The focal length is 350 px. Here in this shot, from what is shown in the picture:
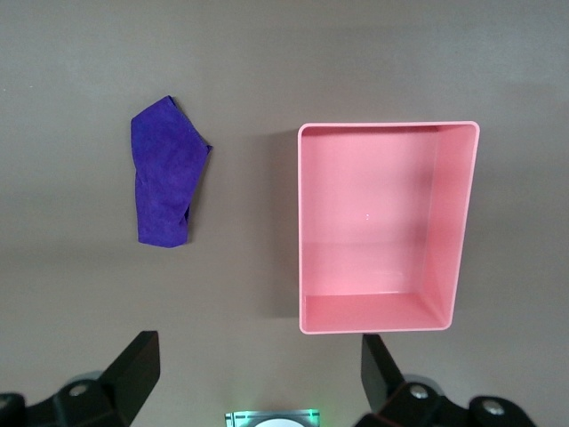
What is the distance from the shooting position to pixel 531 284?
2.074ft

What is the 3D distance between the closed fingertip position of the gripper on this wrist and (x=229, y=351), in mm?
552

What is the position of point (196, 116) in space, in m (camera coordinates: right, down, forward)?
(-0.142, -0.153, 0.536)

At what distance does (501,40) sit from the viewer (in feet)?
1.67

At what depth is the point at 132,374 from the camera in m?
0.12

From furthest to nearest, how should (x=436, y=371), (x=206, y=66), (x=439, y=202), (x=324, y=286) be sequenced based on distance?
(x=436, y=371), (x=324, y=286), (x=439, y=202), (x=206, y=66)

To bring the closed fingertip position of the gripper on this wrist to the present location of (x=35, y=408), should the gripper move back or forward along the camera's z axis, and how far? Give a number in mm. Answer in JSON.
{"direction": "back", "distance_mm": 60}

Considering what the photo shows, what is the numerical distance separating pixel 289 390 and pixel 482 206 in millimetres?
509

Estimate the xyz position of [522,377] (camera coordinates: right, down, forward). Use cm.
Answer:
(48.2, 33.3, 69.7)

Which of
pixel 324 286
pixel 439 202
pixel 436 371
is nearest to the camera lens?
pixel 439 202

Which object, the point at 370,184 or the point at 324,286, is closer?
the point at 370,184

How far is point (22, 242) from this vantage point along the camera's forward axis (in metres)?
0.59

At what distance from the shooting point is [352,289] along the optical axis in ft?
2.06

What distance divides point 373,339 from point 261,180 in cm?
44.7

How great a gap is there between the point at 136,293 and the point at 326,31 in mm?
544

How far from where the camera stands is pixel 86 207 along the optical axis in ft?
1.89

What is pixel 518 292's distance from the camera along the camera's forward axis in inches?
25.07

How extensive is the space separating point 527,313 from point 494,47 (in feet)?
1.59

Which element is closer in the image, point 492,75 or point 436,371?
point 492,75

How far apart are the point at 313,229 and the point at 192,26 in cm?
36.4

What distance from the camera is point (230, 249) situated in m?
0.60

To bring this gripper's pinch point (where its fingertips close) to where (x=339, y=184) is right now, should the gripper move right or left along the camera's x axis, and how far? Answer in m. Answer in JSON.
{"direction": "right", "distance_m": 0.097}

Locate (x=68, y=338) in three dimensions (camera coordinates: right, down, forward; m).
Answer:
(-0.418, 0.236, 0.650)

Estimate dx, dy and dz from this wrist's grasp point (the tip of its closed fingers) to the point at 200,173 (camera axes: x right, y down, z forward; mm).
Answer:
(-126, -126, 383)

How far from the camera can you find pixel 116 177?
0.56 metres

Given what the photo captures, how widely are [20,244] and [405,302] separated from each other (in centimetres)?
68.2
